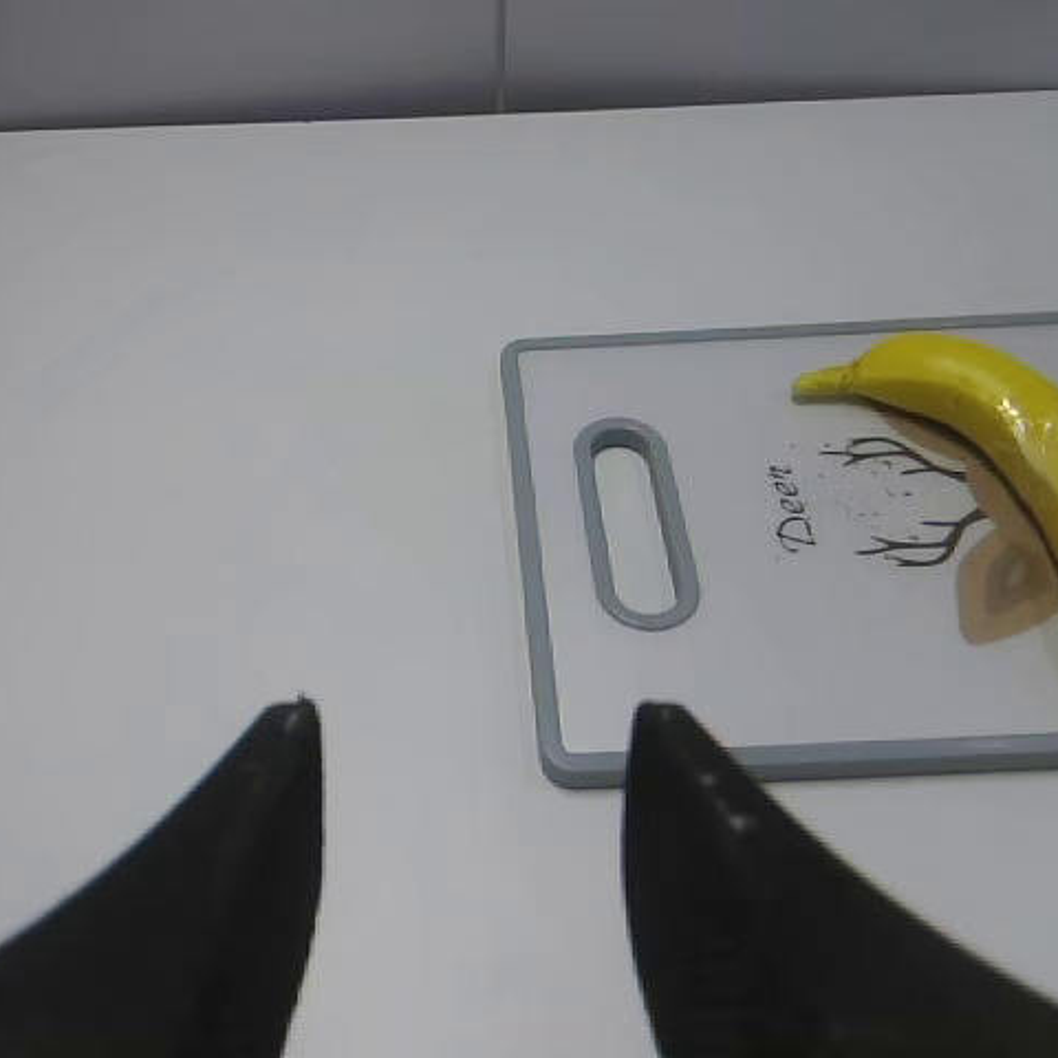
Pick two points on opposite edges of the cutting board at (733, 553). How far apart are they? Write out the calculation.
True size ~ 20.2 cm
Opposite edges: (520, 563), (1039, 541)
Apparent size = sqrt((1039 - 520)**2 + (563 - 541)**2) = 519 px
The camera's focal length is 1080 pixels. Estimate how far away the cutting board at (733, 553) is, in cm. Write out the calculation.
Depth = focal length * true size / apparent size = 1080 * 20.2 / 519 = 42.0 cm
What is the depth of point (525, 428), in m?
0.477
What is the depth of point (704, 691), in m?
0.387
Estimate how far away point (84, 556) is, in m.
0.444
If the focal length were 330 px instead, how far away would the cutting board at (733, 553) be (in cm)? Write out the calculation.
Depth = focal length * true size / apparent size = 330 * 20.2 / 519 = 12.8 cm
